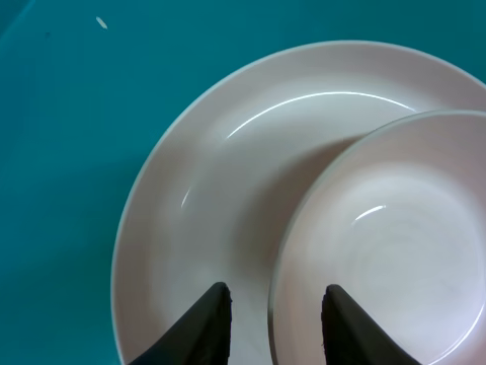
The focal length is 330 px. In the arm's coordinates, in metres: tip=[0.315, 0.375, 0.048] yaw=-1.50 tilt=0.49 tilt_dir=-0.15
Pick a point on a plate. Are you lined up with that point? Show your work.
Plate: at (187, 203)
Going straight down, the gripper lands at: (263, 266)
Gap right in the image ≈ -0.032 m
Gap up in the image ≈ 0.027 m
Image right, in the arm's axes = (cos(yaw), sin(yaw)) = (cos(-1.50), sin(-1.50)) = (0.071, -0.997)
Image up, in the arm's axes = (-sin(yaw), cos(yaw)) = (0.997, 0.071)
Move = gap right · image right + gap up · image up = -0.032 · (0.071, -0.997) + 0.027 · (0.997, 0.071) = (0.025, 0.034) m
Goal = tip + move = (0.315, 0.375) + (0.025, 0.034) = (0.340, 0.409) m
Length of the move = √(0.025² + 0.034²) = 0.042 m
Lined up (within 0.02 m)? 0.042 ≥ 0.02, so no
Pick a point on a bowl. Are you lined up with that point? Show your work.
Bowl: at (399, 252)
Going straight down, the gripper lands at: (263, 266)
Gap right in the image ≈ 0.060 m
Gap up in the image ≈ 0.006 m
Image right, in the arm's axes = (cos(yaw), sin(yaw)) = (cos(-1.50), sin(-1.50)) = (0.071, -0.997)
Image up, in the arm's axes = (-sin(yaw), cos(yaw)) = (0.997, 0.071)
Move = gap right · image right + gap up · image up = 0.060 · (0.071, -0.997) + 0.006 · (0.997, 0.071) = (0.010, -0.059) m
Goal = tip + move = (0.315, 0.375) + (0.010, -0.059) = (0.325, 0.316) m
Length of the move = √(0.010² + (-0.059)²) = 0.060 m
Lined up (within 0.02 m)? 0.060 ≥ 0.02, so no
